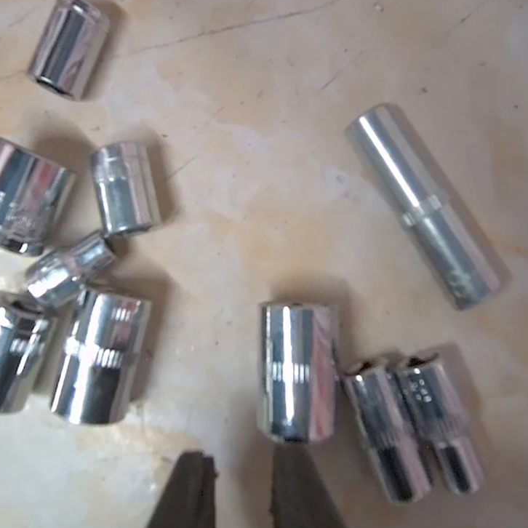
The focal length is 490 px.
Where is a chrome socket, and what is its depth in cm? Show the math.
Location: (462, 261)
Opposite edges: (366, 112), (486, 297)
Apparent size = √((486 - 366)² + (297 - 112)²) = 221 px
Physical size ≈ 4.9 cm
Distance = focal length × physical size / apparent size = 490 × 4.9 / 221 = 10.9 cm
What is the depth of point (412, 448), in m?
0.10
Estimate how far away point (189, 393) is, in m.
0.12
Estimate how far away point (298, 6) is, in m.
0.13
